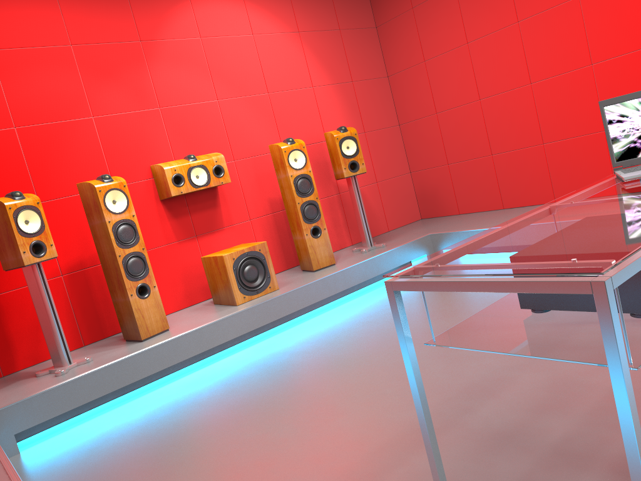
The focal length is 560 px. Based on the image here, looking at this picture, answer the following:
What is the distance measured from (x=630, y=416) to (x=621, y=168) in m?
1.36

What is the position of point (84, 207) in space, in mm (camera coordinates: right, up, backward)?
(-1475, 205, -3465)

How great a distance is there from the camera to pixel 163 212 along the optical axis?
4138 mm

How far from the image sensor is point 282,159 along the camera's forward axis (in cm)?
424

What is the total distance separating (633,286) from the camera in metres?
1.23

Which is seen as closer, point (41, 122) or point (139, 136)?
point (41, 122)

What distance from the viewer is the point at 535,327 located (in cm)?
136

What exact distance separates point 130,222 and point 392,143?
120 inches

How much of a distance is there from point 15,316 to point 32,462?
1.19m

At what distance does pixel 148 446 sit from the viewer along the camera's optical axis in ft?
8.11

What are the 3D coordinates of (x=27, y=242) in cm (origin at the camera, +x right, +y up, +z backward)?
(-162, -1, -307)

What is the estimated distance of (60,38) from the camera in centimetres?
377

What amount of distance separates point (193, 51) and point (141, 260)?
1851mm

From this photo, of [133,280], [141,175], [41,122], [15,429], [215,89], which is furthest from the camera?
[215,89]

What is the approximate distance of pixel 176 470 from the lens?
2175mm

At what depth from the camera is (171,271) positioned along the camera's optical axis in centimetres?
415

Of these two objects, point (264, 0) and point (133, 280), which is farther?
point (264, 0)

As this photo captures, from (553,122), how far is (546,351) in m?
3.73

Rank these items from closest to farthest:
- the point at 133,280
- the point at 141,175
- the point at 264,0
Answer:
the point at 133,280
the point at 141,175
the point at 264,0

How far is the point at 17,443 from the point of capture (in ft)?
9.64

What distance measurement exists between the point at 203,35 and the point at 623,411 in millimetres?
4208

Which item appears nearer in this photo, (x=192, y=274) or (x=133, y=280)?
(x=133, y=280)

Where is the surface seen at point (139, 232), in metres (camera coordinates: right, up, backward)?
(-1.14, 0.05, -3.48)
